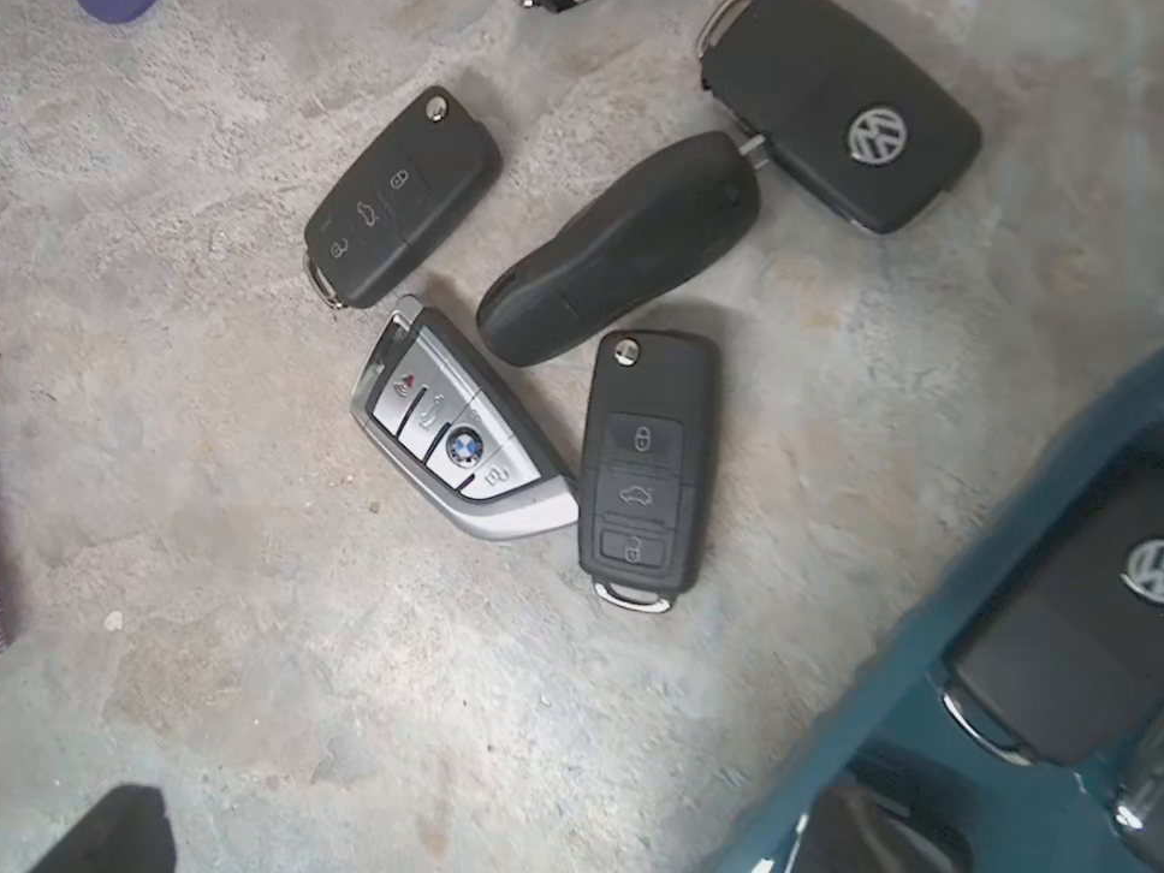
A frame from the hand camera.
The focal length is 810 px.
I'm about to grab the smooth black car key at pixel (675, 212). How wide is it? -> 0.030 metres.
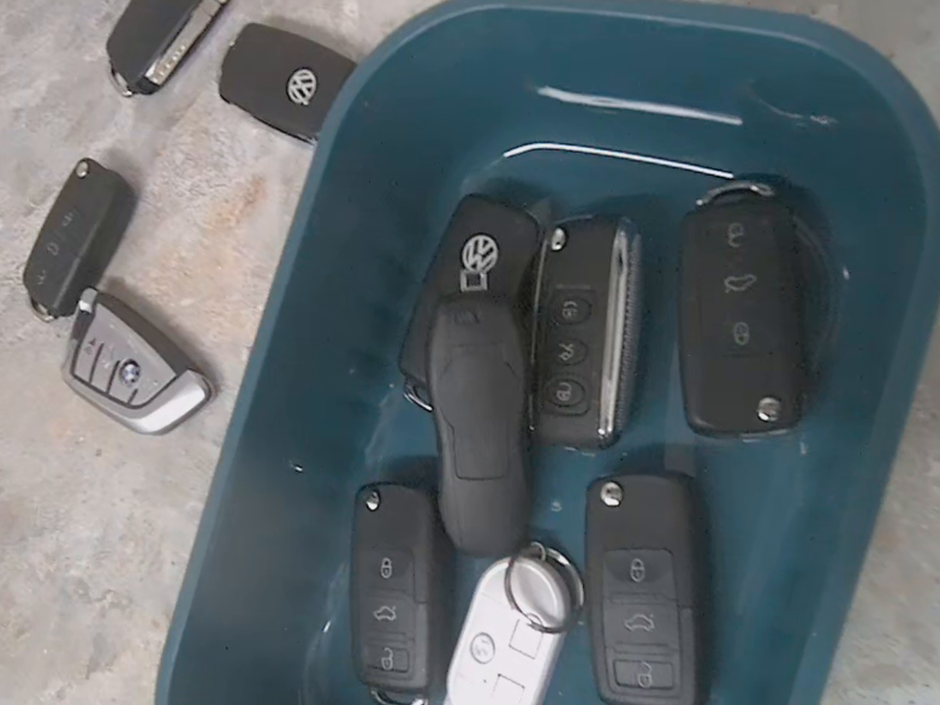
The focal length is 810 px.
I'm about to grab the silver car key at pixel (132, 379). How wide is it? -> 0.039 metres.
